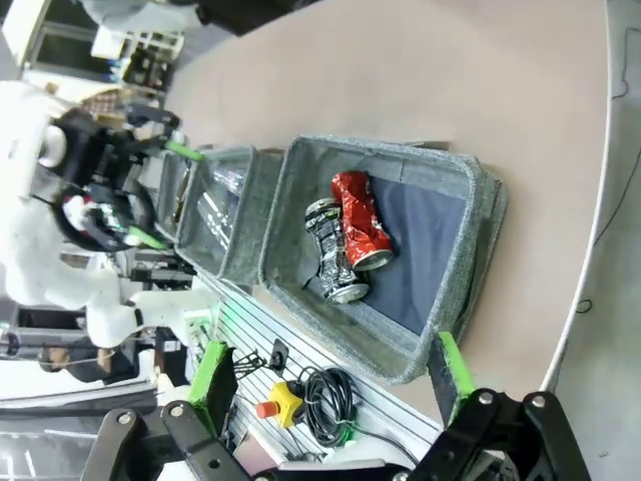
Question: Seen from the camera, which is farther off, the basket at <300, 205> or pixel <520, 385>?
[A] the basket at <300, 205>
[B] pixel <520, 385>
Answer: A

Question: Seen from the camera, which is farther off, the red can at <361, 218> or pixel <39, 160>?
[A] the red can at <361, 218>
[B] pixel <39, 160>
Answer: A

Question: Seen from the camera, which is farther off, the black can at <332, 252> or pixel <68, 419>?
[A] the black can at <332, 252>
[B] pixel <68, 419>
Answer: B

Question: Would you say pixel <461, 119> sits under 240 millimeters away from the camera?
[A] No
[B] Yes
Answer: A

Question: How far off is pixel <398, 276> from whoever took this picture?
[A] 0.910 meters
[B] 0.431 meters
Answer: B

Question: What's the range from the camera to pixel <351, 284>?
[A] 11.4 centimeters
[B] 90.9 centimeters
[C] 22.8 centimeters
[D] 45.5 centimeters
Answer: D

